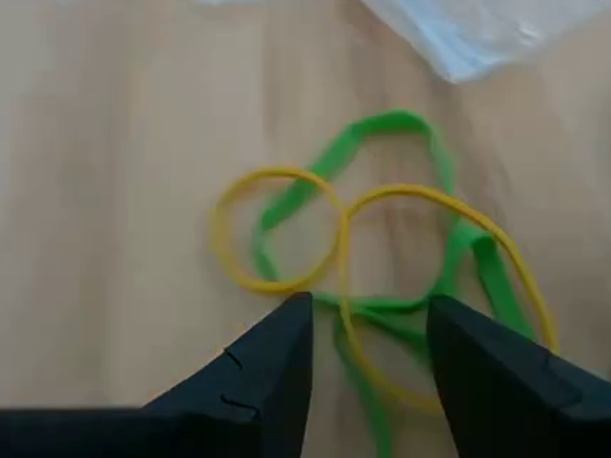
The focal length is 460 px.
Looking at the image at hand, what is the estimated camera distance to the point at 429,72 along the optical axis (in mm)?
146

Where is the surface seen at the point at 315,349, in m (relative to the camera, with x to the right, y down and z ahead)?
(0.003, 0.030, 0.114)

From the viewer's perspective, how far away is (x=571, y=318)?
110mm

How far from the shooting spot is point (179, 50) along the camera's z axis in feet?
0.527

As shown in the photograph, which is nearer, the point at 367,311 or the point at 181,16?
the point at 367,311

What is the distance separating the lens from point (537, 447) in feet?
0.194

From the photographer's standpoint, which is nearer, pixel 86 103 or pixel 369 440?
pixel 369 440

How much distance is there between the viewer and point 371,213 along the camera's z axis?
12.8cm

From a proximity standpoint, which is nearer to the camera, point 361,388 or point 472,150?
point 361,388

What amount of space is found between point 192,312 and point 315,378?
1.42 inches

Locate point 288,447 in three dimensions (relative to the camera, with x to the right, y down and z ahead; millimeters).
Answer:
(-3, 36, 77)

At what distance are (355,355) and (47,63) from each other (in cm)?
14.3

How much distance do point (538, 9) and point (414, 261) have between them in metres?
0.101

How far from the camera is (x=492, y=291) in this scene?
0.114 metres

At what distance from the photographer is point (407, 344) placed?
11.2 cm

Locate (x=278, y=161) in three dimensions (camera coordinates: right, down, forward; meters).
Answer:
(-0.008, -0.020, 0.138)

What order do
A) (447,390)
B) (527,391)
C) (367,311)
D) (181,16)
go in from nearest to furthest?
1. (527,391)
2. (447,390)
3. (367,311)
4. (181,16)

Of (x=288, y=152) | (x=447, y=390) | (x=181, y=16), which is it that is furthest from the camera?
(x=181, y=16)

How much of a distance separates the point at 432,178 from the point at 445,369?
5.9 centimetres

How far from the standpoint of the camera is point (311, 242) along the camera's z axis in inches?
4.96

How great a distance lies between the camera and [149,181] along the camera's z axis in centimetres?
14.0

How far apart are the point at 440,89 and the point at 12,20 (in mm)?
155

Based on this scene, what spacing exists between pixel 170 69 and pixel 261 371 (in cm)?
12.2
